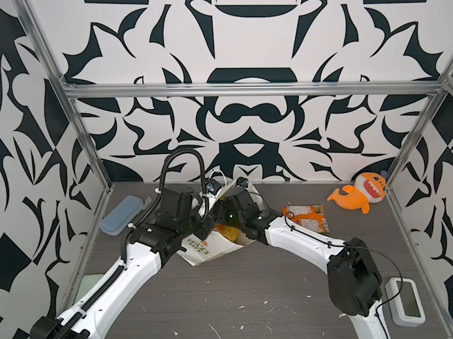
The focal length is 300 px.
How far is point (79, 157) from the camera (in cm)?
109.3
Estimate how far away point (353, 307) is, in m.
0.560
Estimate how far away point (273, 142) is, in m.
1.140
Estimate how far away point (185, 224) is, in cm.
65.3
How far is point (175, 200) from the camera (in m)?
0.587
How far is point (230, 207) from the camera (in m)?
0.764
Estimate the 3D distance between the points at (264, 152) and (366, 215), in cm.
45.8
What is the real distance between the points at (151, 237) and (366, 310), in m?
0.435
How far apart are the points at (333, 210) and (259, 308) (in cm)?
48.7
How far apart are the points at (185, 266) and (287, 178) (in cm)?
58.2
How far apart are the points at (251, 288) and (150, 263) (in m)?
0.486
